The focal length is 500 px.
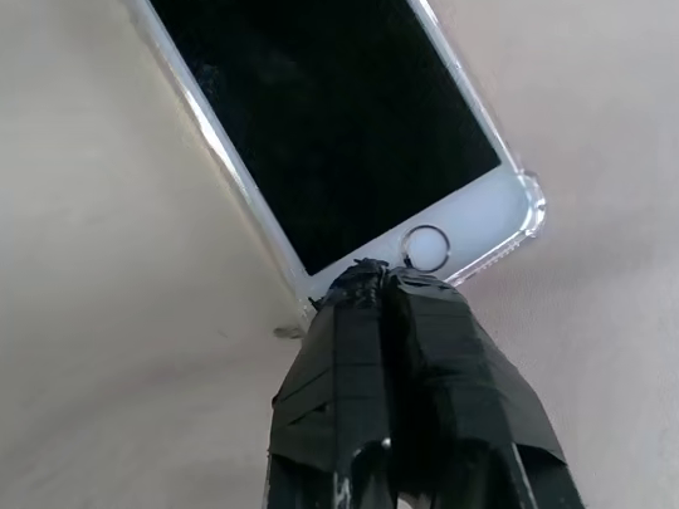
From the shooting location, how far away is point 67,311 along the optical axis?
0.329 feet

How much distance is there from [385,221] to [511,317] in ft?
0.123

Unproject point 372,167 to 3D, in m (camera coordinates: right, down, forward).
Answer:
(0.007, -0.018, 0.105)

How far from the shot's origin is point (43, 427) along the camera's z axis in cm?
9.7

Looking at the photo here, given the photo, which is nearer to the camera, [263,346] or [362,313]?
[362,313]

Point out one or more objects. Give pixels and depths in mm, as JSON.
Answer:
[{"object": "case", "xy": [535, 205], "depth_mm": 111}, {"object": "round home button", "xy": [425, 245], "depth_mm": 107}]

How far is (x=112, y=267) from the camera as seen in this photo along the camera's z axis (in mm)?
102

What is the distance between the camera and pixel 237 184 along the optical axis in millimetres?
101

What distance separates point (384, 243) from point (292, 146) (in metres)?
0.028

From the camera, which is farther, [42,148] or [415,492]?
[42,148]

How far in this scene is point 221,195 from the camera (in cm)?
10.6

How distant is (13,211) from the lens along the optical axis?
100mm

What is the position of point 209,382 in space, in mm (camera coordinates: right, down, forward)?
(-27, 26, 101)

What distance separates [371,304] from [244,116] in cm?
4.8

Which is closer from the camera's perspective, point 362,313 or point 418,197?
point 362,313

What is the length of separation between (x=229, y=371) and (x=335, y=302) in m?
0.035

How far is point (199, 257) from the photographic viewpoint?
0.105 m

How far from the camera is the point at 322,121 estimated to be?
0.339ft
